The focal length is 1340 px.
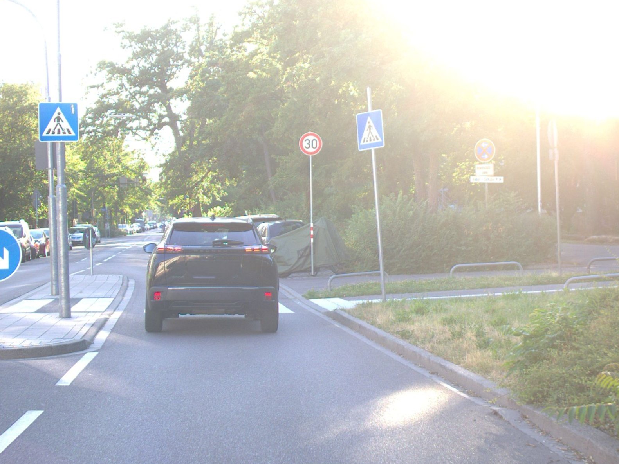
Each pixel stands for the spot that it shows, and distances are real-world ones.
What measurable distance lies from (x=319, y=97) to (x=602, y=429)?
3640 cm

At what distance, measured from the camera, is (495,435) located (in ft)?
29.5

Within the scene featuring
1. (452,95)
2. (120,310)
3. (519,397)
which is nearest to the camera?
(519,397)

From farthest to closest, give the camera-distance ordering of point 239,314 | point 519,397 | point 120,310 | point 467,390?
point 120,310 > point 239,314 > point 467,390 > point 519,397

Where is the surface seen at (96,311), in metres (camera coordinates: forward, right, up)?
(21.37, -3.38, -1.25)

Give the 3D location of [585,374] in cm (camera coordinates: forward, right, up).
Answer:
(917, 189, -97)

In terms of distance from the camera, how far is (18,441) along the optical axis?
28.9 ft

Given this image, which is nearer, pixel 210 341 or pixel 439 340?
pixel 439 340

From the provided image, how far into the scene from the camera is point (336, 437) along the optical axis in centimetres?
890

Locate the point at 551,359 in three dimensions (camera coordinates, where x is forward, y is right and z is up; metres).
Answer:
(10.53, 1.90, -1.00)

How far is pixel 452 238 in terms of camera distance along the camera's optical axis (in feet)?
112

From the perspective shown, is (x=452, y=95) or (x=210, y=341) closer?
(x=210, y=341)

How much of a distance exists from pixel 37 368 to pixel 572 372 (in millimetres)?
5657

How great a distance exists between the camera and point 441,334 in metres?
15.5

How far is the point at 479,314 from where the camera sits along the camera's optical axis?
18.1 meters

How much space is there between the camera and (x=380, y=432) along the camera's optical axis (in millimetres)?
9158

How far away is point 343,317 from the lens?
67.4 feet

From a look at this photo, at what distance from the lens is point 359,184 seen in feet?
145

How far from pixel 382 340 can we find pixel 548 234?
63.4 ft

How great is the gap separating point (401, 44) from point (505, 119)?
8.32 meters

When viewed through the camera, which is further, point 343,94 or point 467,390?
point 343,94

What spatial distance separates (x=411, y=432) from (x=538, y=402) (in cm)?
102

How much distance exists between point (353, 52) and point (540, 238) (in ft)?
22.4
